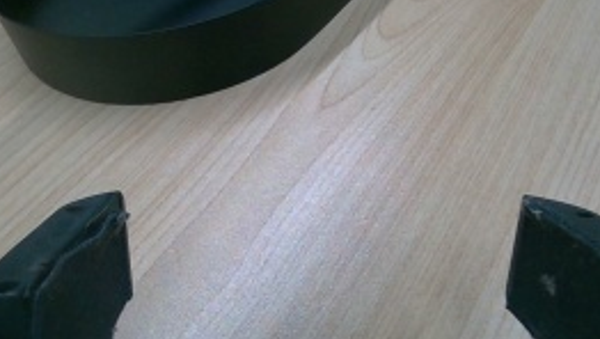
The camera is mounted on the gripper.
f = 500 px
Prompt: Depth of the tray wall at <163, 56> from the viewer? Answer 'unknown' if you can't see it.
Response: 0.174 metres

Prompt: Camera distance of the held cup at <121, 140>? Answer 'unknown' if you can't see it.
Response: unknown

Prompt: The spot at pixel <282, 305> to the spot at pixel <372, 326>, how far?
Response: 0.024 metres

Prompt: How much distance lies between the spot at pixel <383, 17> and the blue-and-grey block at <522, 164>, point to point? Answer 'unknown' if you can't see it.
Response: unknown

